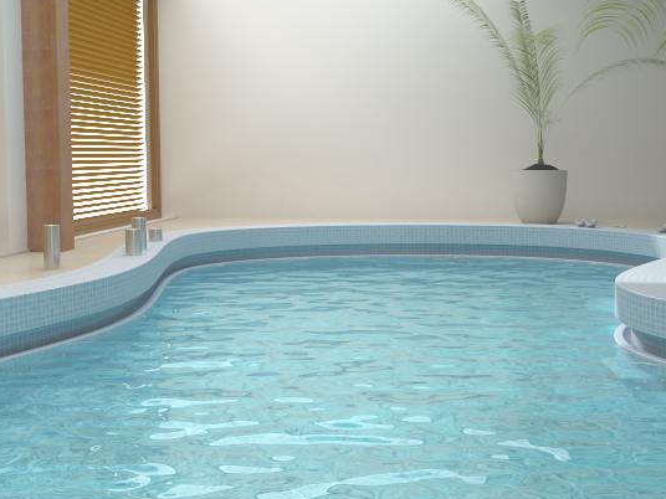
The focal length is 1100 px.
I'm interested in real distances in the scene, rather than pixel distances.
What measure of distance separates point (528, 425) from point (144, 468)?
1.54 meters

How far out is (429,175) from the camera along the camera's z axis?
46.3 ft

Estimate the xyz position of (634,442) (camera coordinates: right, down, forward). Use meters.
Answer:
(1.15, 0.74, 4.13)

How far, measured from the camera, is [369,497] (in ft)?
11.6

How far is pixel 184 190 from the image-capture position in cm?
1451

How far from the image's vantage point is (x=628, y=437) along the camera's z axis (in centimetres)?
420

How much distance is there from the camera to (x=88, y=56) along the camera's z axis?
12588 mm

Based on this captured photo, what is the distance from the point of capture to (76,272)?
7.19 m

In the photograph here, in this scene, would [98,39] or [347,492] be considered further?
[98,39]

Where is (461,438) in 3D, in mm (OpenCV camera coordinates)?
(496, 731, 4225)

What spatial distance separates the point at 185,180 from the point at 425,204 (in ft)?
10.3

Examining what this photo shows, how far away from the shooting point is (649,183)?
1378cm

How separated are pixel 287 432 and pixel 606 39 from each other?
10557 millimetres

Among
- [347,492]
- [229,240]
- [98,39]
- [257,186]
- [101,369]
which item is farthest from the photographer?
[257,186]

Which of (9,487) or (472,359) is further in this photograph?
(472,359)

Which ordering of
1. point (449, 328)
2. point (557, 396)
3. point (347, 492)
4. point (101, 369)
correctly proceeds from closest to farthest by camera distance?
point (347, 492), point (557, 396), point (101, 369), point (449, 328)

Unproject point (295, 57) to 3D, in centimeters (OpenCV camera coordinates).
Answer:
(-48, -246, 1419)

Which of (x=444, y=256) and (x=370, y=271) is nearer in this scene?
(x=370, y=271)

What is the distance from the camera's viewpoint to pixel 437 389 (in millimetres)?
5123

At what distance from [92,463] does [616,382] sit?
253cm

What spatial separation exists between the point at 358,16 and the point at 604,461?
1084 centimetres

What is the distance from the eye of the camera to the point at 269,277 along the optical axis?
32.3ft

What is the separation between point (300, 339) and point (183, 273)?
386cm
